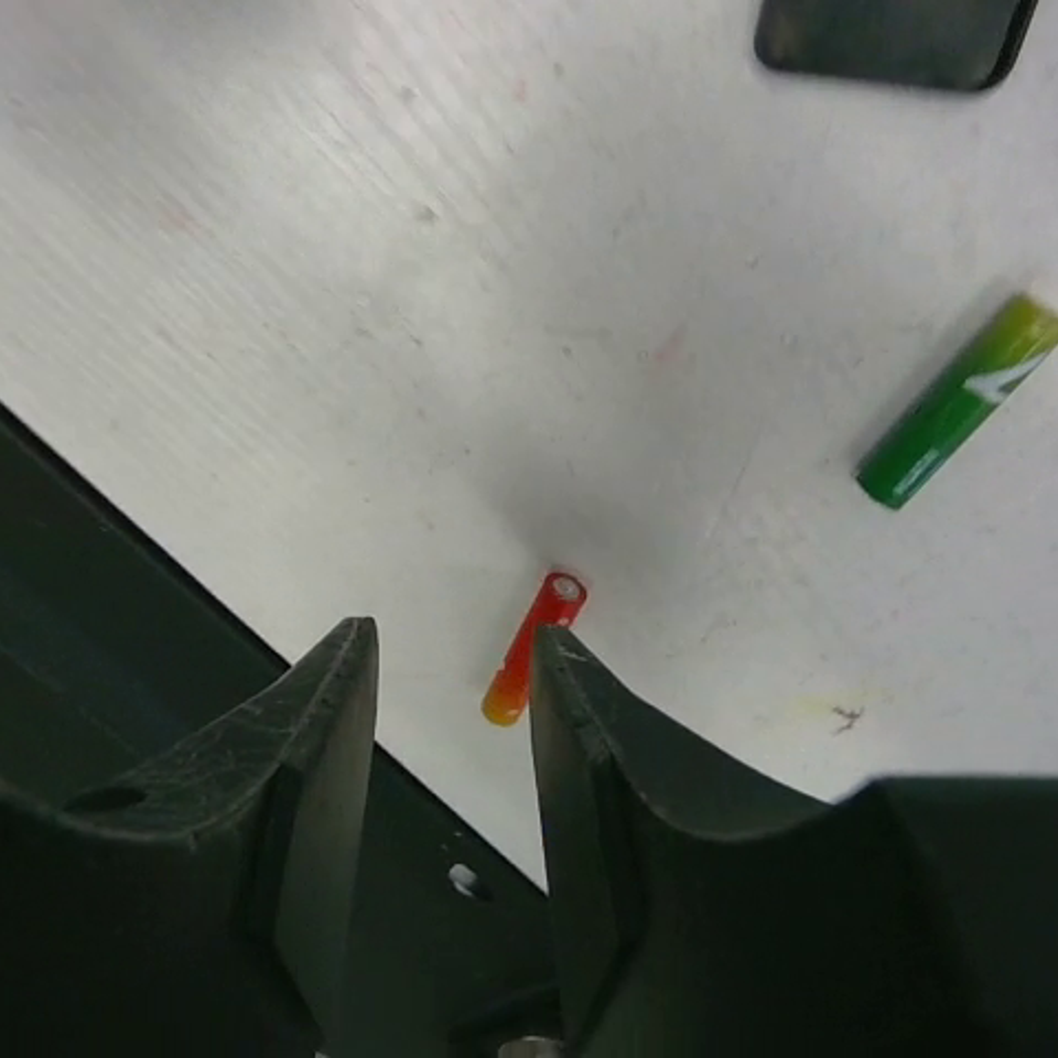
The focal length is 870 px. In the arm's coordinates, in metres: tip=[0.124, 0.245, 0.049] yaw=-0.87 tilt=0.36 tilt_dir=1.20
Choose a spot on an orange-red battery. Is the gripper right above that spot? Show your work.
Orange-red battery: pixel (563, 596)
Spot straight below the gripper: (494, 493)
Error right in the picture ≈ 0.016 m
Error up in the picture ≈ -0.024 m
Picture right, in the arm's axes = (cos(yaw), sin(yaw)) = (cos(-0.87), sin(-0.87)) = (0.645, -0.764)
Picture up, in the arm's axes = (-sin(yaw), cos(yaw)) = (0.764, 0.645)
Move = error right · picture right + error up · picture up = 0.016 · (0.645, -0.764) + (-0.024) · (0.764, 0.645) = (-0.008, -0.028) m
Target = tip + move = (0.124, 0.245) + (-0.008, -0.028) = (0.116, 0.217) m
Distance to move = √((-0.008)² + (-0.028)²) = 0.029 m
Lined up (within 0.02 m)? 0.029 ≥ 0.02, so no
